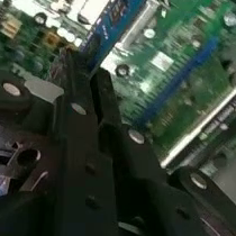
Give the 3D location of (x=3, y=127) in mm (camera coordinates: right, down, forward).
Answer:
(-29, 2, 111)

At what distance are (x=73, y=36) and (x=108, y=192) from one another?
24.8cm

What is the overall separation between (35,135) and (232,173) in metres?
0.291

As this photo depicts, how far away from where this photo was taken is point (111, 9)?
16.0 cm

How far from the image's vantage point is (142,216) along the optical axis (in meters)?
0.102

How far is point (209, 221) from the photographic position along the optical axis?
0.117m

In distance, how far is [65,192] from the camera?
0.280ft

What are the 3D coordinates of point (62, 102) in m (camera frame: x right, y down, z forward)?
(-0.016, -0.004, 0.128)

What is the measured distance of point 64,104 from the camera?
127mm

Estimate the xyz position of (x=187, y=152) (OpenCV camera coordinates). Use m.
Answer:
(0.044, 0.023, 0.305)

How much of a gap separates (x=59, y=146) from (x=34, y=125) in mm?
22

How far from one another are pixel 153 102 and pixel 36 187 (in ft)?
0.873

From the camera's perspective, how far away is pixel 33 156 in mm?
113

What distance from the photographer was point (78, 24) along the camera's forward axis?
32.6cm

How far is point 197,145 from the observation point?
304 mm

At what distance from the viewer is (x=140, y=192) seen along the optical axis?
0.107 metres
